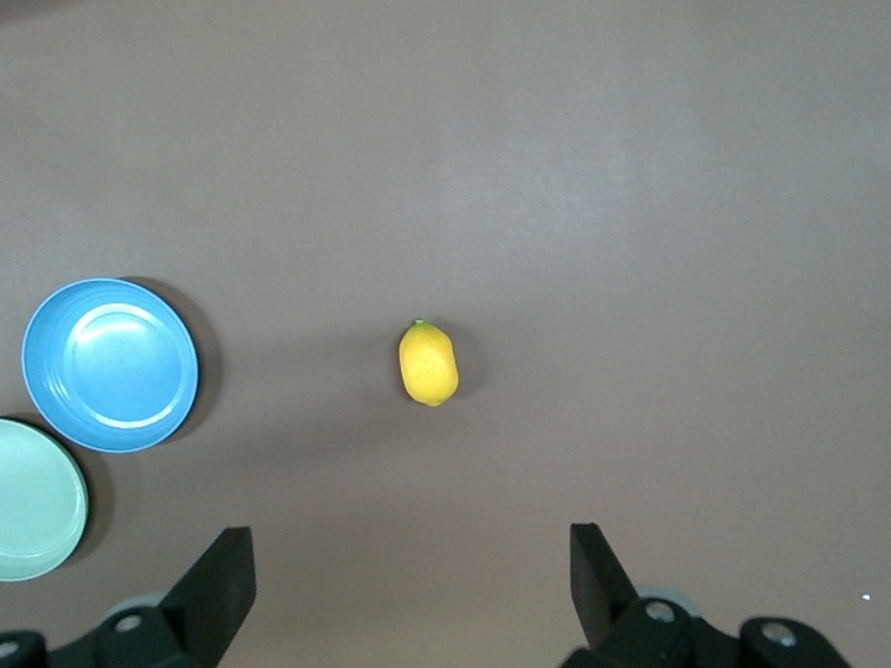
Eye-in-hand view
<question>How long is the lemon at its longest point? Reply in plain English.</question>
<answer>Measured along its longest side, the lemon is about 9.2 cm.</answer>
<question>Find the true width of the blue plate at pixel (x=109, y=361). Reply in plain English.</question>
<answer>For the blue plate at pixel (x=109, y=361), the width is 19.5 cm.</answer>
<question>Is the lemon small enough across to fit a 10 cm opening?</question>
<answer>yes</answer>
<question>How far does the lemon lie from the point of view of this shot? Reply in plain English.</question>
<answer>From where the picture was taken, the lemon is about 54.4 cm away.</answer>
